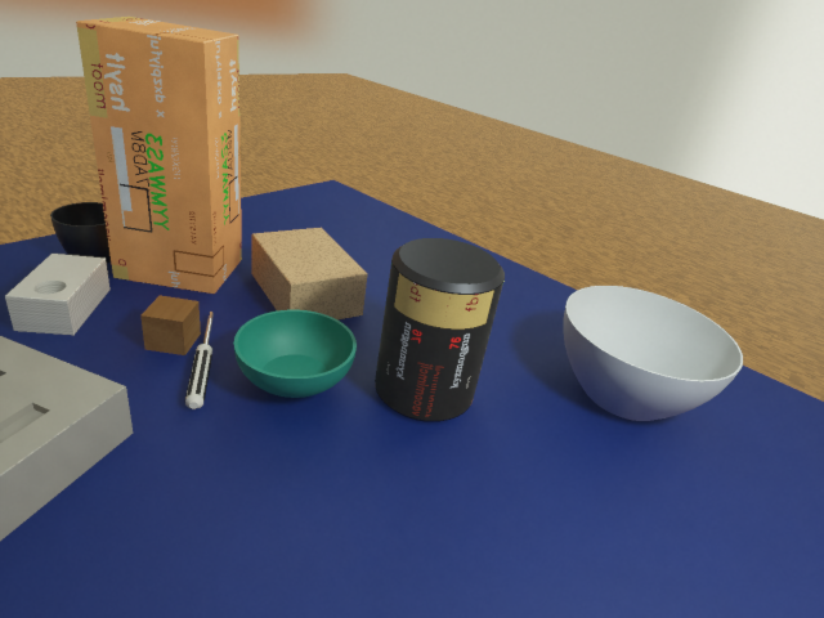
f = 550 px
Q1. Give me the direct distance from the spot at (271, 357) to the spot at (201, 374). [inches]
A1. 2.1

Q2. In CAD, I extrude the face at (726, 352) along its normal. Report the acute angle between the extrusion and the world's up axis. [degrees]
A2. 81

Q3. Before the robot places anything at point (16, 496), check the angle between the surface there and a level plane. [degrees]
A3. 90

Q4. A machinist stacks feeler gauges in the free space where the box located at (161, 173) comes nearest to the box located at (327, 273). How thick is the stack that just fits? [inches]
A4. 0.7

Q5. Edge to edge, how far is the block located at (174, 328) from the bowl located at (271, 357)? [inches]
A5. 1.7

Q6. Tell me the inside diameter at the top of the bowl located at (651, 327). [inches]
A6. 5.0

